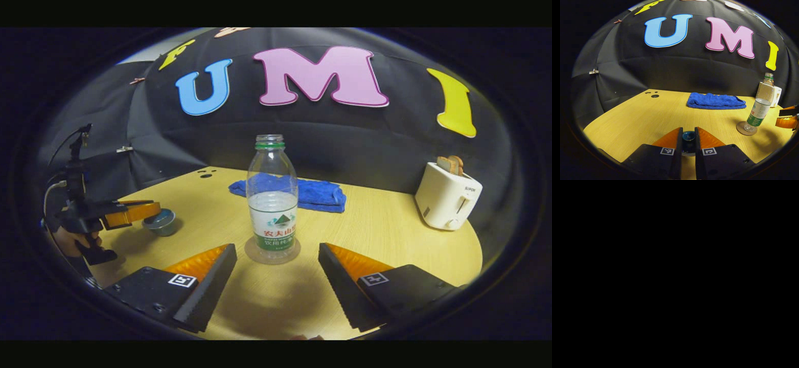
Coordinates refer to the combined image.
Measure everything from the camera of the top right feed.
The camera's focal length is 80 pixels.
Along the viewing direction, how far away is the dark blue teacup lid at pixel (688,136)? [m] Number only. 0.111
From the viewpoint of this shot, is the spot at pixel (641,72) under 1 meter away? Yes
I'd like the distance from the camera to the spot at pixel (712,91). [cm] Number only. 54.5
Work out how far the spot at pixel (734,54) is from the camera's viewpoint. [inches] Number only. 14.6
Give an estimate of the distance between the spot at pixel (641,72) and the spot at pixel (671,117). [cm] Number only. 47.7
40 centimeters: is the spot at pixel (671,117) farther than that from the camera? No
